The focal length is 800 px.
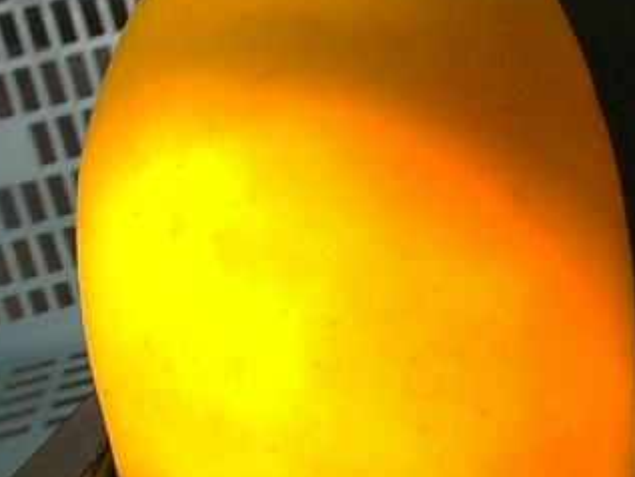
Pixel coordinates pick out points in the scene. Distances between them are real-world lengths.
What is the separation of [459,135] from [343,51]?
0.012 m

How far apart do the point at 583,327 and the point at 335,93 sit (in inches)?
1.19

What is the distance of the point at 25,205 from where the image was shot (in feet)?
1.346

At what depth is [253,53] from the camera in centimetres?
6.9

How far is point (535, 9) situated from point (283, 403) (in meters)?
0.043

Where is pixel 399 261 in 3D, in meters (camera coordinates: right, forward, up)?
(0.007, 0.067, -0.002)

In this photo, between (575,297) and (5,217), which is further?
(5,217)

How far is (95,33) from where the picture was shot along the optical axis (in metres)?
0.403

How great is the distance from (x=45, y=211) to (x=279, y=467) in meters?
0.375

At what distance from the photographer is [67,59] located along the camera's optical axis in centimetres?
39.9

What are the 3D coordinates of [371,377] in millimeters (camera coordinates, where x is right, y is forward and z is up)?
(4, 67, -12)

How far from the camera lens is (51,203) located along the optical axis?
412mm

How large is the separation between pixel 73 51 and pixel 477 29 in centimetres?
36.3

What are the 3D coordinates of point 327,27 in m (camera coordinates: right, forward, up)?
(0.001, 0.069, 0.018)

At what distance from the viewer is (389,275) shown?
67mm

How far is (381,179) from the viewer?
6.7cm

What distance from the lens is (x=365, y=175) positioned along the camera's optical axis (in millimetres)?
67

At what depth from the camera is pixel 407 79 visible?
0.223 feet

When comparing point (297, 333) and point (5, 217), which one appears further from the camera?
point (5, 217)

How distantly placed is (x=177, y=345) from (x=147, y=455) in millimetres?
12
